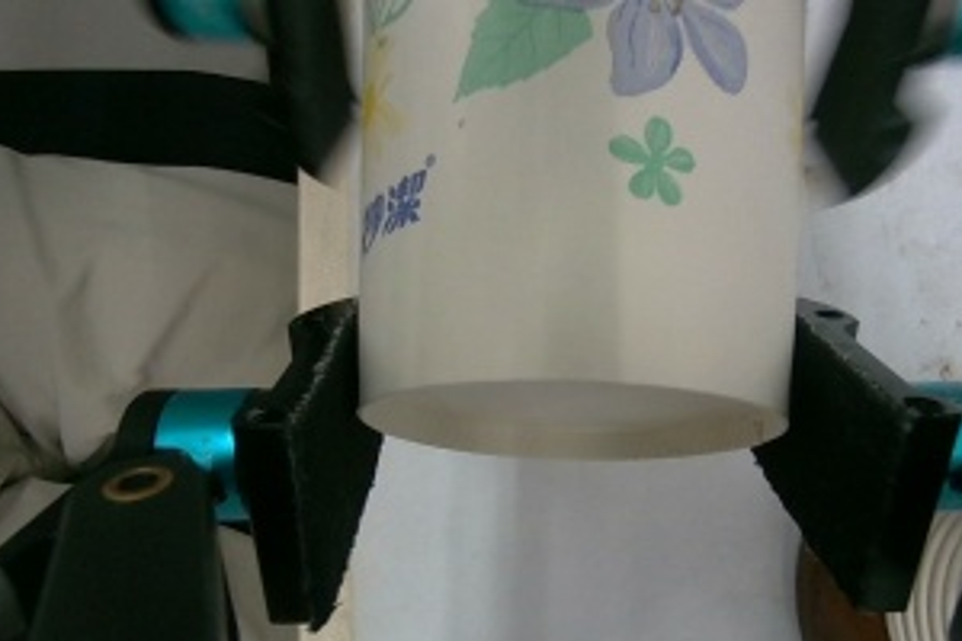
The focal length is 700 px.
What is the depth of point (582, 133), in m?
0.06
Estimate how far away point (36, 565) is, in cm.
6.8
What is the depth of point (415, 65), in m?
0.07
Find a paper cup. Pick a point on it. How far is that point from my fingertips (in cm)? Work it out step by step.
Where the fingertips would meet: at (564, 424), depth ≈ 11.2 cm
Paper cup: at (582, 200), depth ≈ 6.3 cm
Forward = object depth - fingertip depth = 6.3 - 11.2 = -4.9 cm
Right of the fingertips ≈ -0.2 cm
Down from the fingertips ≈ -2.3 cm
Distance = sqrt(forward^2 + right^2 + down^2) = sqrt((-4.9)^2 + (-0.2)^2 + (-2.3)^2) = 5.4 cm
